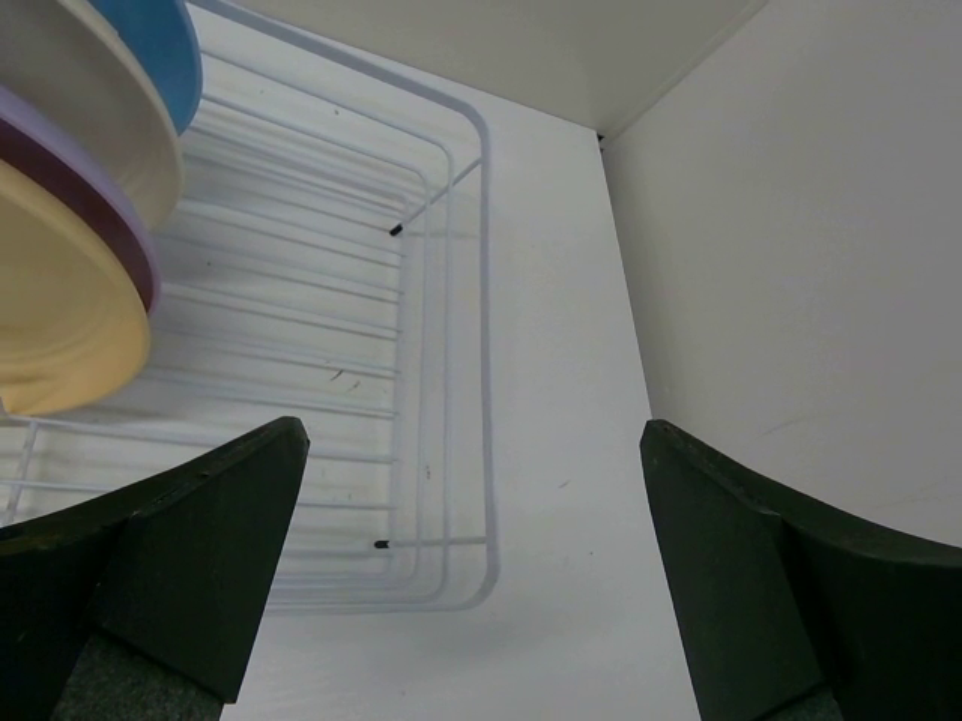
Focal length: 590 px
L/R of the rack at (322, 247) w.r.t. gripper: left
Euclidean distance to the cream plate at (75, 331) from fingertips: 0.21 metres
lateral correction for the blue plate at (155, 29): left
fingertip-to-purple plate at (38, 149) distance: 0.16 metres
